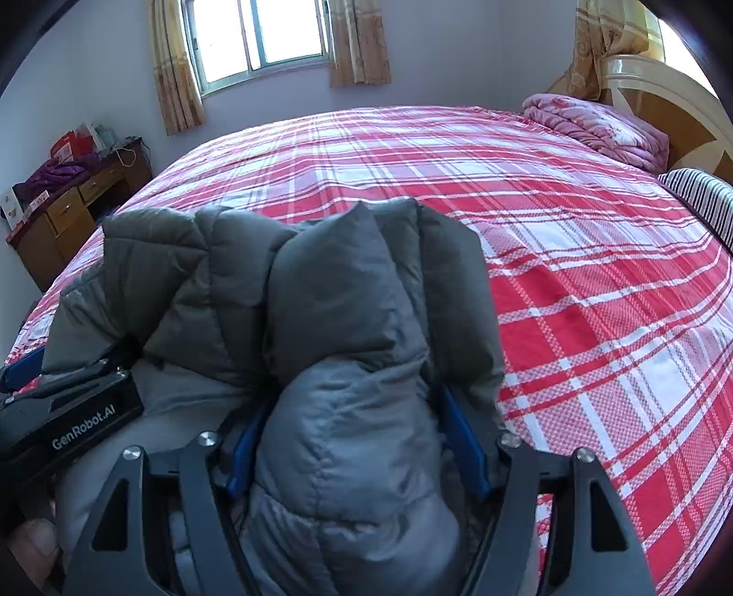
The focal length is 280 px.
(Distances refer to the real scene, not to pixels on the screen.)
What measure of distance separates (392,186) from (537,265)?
7.01 inches

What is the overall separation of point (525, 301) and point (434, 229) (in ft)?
0.313

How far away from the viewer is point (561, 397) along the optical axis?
0.113 meters

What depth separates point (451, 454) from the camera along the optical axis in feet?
0.285

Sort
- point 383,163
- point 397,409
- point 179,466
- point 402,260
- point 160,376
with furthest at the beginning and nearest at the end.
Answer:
point 383,163 > point 160,376 > point 402,260 > point 397,409 > point 179,466

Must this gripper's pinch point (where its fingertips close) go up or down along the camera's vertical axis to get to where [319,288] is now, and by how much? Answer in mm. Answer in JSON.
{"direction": "up", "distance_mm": 45}

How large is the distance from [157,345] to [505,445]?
17.1 centimetres

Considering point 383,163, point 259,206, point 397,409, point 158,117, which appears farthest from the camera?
point 158,117

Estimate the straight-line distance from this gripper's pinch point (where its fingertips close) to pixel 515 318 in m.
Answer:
0.103

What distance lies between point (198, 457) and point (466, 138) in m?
0.608

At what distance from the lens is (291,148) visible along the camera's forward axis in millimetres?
476

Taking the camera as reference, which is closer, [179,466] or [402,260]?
[179,466]

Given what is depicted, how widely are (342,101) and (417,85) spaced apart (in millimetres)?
525

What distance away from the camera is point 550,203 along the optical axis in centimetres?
24.7

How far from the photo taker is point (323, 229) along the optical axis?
0.104m

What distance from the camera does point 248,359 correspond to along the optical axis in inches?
4.64

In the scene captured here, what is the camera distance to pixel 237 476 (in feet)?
0.213

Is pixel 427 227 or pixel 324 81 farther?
pixel 324 81

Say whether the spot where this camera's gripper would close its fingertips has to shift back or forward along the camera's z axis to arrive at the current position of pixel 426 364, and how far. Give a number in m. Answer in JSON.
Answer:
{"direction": "back", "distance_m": 0.024}

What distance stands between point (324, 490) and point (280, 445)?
0.021 metres

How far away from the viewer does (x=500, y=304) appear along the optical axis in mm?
161

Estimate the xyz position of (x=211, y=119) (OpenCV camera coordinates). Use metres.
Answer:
(-1.034, -1.380, 1.446)

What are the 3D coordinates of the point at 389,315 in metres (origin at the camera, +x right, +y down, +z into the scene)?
(0.011, 0.001, 0.095)

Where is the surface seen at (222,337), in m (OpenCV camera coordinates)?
(-0.062, 0.011, 0.120)

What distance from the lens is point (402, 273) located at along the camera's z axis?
0.354ft

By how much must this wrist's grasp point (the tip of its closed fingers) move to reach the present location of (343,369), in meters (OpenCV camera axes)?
(-0.006, -0.018, -0.038)

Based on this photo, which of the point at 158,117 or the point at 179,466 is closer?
the point at 179,466
